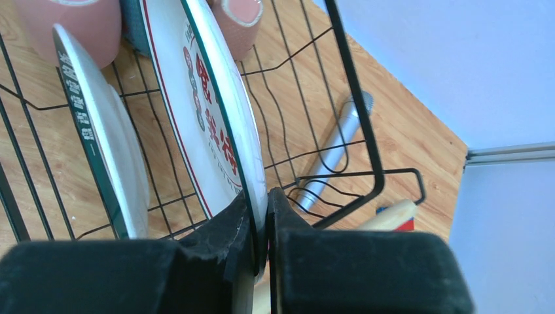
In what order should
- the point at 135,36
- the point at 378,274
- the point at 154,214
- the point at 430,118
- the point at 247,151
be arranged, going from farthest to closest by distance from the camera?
the point at 430,118 > the point at 154,214 > the point at 135,36 > the point at 247,151 > the point at 378,274

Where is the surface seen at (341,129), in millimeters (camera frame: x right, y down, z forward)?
(109, -42, 460)

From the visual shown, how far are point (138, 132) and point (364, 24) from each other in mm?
424

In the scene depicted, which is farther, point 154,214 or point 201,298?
point 154,214

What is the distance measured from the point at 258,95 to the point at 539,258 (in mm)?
612

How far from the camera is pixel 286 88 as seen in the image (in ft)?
1.473

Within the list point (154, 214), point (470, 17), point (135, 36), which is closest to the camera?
point (135, 36)

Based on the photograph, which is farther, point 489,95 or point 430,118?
point 430,118

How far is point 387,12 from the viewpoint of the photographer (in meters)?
0.469

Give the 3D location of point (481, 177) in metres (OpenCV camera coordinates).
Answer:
(0.515, 0.055, 0.693)

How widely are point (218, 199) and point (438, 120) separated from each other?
2.033 ft

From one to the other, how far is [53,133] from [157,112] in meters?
0.108

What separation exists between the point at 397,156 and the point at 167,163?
1.420 feet

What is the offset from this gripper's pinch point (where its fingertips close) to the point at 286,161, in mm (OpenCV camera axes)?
(24, -9, 273)

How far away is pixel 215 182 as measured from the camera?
0.617 ft

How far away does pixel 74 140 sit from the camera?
30.8cm

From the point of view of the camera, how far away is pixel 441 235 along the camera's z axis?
0.601 meters

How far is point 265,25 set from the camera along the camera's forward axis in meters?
0.440

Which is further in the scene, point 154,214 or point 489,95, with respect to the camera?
point 489,95

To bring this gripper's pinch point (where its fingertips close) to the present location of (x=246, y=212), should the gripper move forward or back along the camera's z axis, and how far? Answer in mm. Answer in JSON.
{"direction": "back", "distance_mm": 49}

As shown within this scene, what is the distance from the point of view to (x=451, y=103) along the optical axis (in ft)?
1.949

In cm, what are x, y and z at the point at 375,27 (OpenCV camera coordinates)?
(18.2, -23.1, 50.3)

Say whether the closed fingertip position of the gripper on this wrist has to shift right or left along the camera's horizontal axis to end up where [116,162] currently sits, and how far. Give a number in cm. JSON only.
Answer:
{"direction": "left", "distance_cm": 8.3}

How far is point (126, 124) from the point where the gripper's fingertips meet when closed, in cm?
11.5

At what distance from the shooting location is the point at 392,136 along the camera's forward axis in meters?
0.557

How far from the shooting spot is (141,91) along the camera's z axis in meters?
0.341

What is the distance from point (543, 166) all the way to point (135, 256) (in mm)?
819
